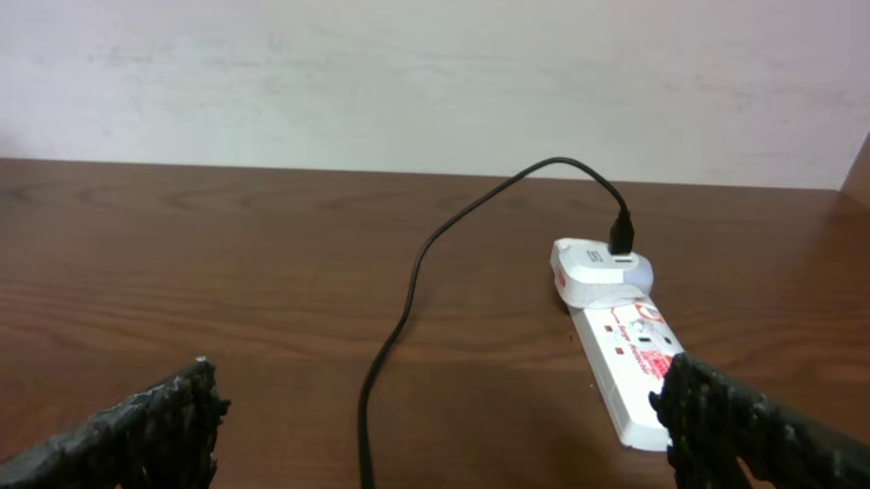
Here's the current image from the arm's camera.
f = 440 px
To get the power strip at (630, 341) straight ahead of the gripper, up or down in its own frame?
For pointing at the power strip at (630, 341), the required vertical shift in the gripper frame is down.
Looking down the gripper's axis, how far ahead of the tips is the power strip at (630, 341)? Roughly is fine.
For the fingertips to be even with the power strip at (630, 341), the arm must advance 18 centimeters.
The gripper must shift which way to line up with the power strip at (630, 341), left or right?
To line up with the power strip at (630, 341), the gripper must shift right.
